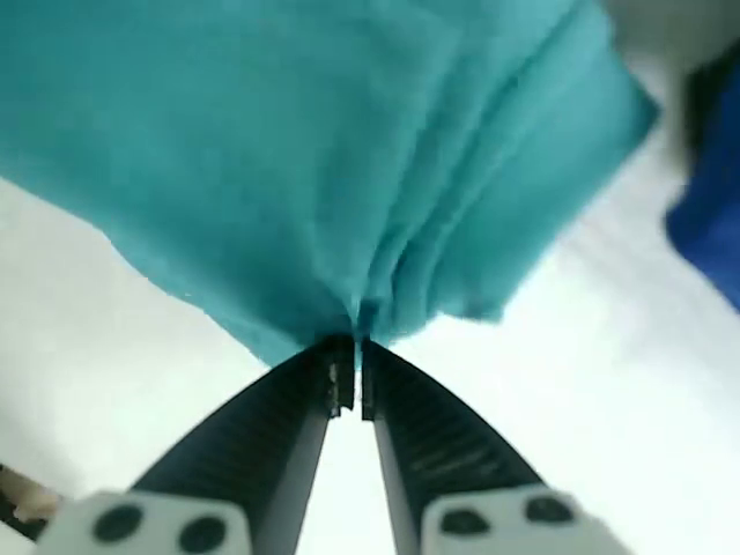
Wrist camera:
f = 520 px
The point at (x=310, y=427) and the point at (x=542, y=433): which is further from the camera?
the point at (x=542, y=433)
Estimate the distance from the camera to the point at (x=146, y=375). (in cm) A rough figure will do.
17 centimeters
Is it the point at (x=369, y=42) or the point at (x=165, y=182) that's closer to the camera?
the point at (x=369, y=42)
